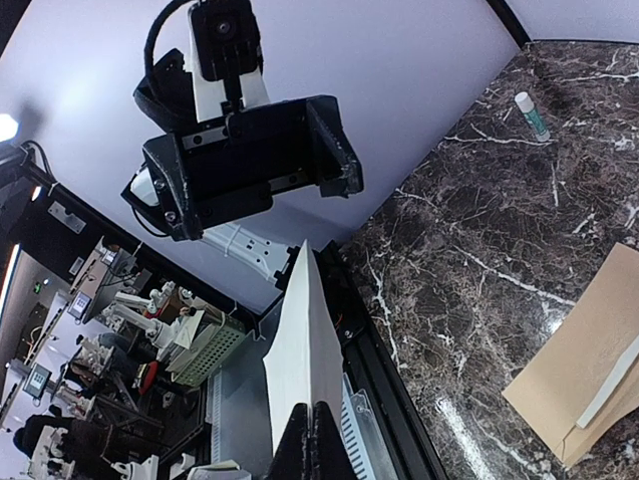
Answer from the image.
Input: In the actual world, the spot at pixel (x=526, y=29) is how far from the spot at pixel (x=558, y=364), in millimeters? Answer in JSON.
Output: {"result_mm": 784}
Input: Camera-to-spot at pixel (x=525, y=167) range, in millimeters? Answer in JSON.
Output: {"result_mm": 473}
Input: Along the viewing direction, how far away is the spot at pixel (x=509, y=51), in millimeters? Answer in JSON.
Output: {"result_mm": 679}
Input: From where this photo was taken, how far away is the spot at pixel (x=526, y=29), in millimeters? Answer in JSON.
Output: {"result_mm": 637}
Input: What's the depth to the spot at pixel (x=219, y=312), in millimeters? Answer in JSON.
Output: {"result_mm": 897}
